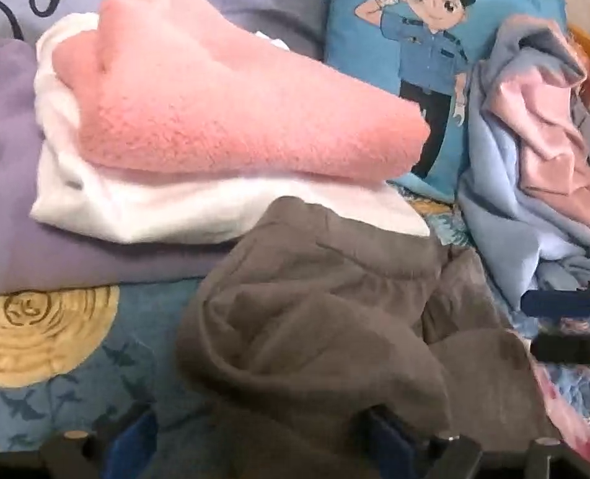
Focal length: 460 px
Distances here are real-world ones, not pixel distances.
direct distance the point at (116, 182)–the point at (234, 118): 0.05m
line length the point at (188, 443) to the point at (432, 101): 0.37m
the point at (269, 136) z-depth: 0.18m
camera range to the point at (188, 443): 0.17m
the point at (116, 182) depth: 0.17m
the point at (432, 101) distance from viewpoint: 0.42m
